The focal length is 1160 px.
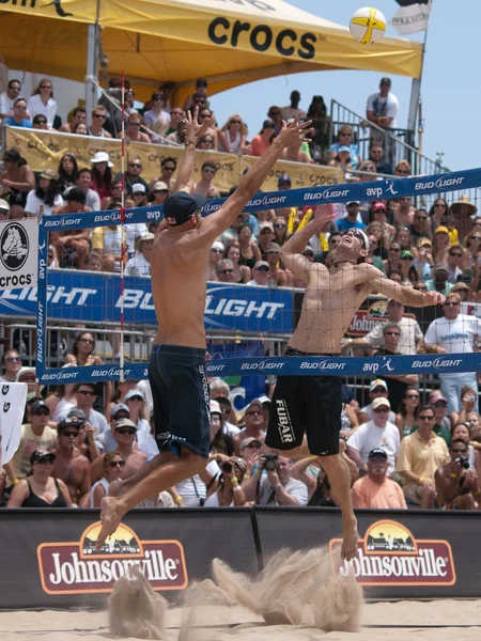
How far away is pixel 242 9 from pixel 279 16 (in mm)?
719

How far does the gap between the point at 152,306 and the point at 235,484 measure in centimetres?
193

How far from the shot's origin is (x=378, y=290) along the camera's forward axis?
24.3 feet

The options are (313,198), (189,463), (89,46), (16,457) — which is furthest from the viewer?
(89,46)

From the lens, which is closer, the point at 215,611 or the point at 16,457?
the point at 215,611

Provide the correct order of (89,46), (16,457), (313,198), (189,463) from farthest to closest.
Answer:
1. (89,46)
2. (16,457)
3. (313,198)
4. (189,463)

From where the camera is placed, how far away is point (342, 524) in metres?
8.18

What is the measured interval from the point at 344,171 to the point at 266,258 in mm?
4813

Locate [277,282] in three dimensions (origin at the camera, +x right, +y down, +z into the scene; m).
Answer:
(0.38, -0.39, 11.83)

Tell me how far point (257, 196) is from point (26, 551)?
2.96 m

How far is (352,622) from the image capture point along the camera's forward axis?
284 inches

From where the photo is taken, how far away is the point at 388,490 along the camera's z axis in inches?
396

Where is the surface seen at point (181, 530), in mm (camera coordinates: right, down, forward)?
(-441, 1560, 8594)

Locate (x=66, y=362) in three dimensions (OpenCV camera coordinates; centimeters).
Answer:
(-156, 38, 1041)

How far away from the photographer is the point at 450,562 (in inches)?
356

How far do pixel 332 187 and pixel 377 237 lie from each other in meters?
5.43

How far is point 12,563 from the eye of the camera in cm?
801

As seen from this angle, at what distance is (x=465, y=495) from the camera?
1052cm

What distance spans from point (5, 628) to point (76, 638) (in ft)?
2.58

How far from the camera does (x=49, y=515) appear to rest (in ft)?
27.0

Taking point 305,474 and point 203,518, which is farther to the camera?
point 305,474

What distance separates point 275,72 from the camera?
19.8 meters

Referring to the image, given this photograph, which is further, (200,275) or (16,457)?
(16,457)
